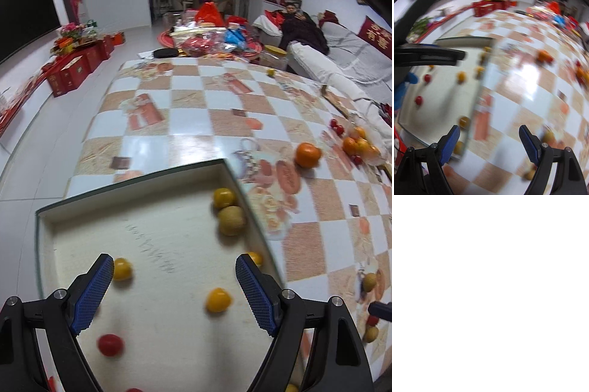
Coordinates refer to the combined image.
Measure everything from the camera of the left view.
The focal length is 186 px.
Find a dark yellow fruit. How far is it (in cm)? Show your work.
Position in the image: (223, 197)
Opposite edges: (212, 202), (234, 193)
Size in the image = √((234 − 212)² + (202 − 193)²) = 24 px
Physical size ≈ 2.3 cm
Depth = focal length × physical size ÷ size in the image = 186 × 2.3 ÷ 24 = 17.8 cm
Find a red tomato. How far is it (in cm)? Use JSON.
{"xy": [110, 345], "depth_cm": 11.8}
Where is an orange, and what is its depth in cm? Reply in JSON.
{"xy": [307, 154], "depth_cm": 19.4}
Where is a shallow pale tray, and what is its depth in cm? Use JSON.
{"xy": [125, 188], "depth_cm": 17.5}
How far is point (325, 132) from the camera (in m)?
0.250
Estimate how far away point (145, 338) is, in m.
0.136
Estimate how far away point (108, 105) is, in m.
0.280
